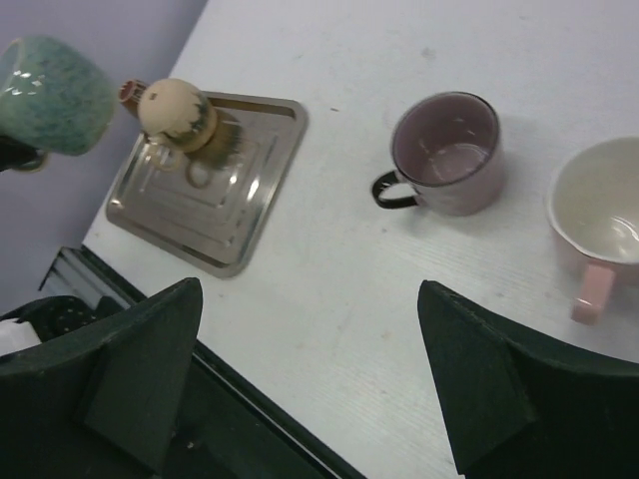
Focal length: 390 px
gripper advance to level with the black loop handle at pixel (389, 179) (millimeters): 185
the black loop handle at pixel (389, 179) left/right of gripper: right
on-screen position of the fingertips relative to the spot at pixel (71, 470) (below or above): above
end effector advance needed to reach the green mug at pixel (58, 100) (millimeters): 245
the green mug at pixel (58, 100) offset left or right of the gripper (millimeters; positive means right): -235
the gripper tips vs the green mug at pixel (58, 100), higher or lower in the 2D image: lower
